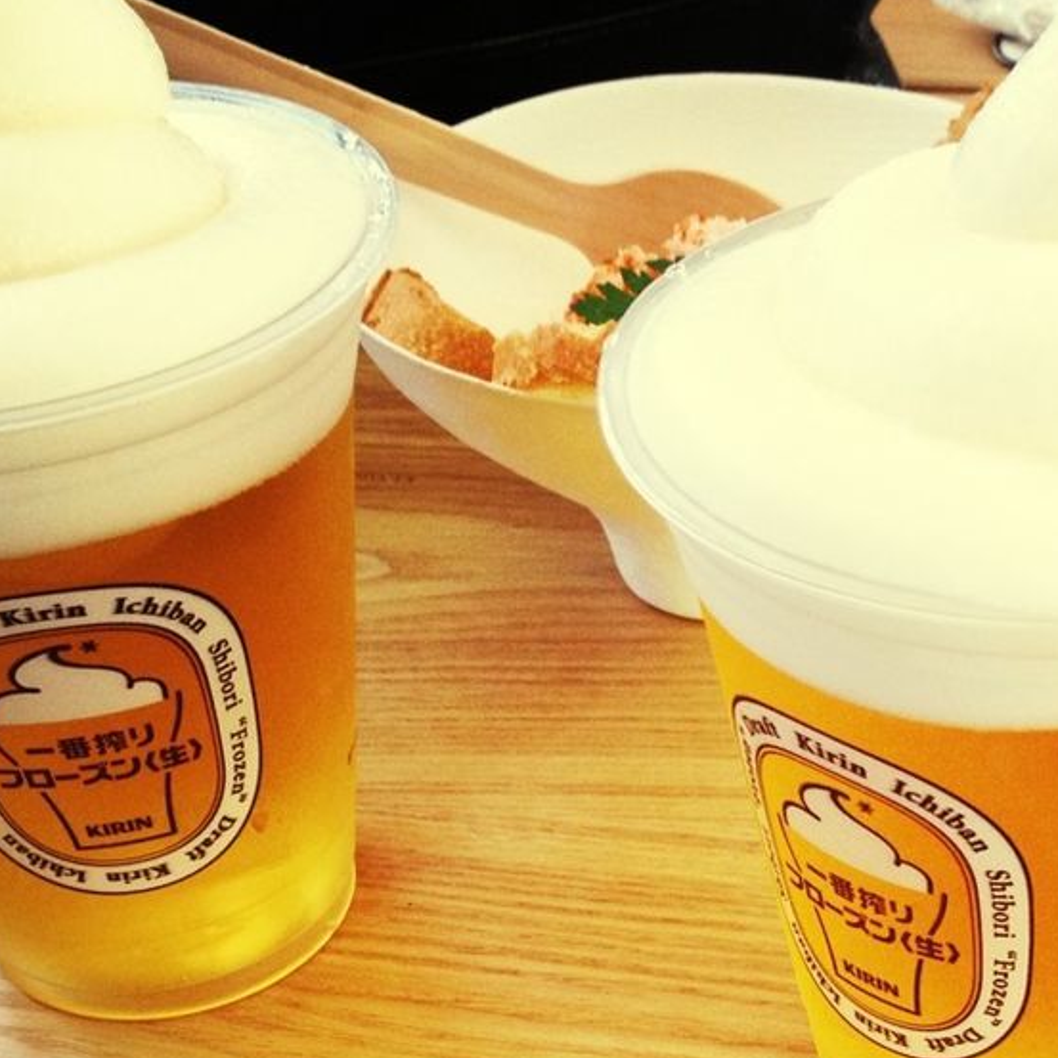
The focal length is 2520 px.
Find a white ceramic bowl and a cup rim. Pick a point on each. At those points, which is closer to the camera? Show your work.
White ceramic bowl: pixel (551, 270), depth: about 46.0 cm
Cup rim: pixel (1001, 622), depth: about 25.2 cm
Depths: 25.2 < 46.0
Closer: cup rim
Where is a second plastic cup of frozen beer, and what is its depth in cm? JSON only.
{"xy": [1028, 806], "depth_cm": 27.7}
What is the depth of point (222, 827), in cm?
34.3
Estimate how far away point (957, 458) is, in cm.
26.2
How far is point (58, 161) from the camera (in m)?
0.30
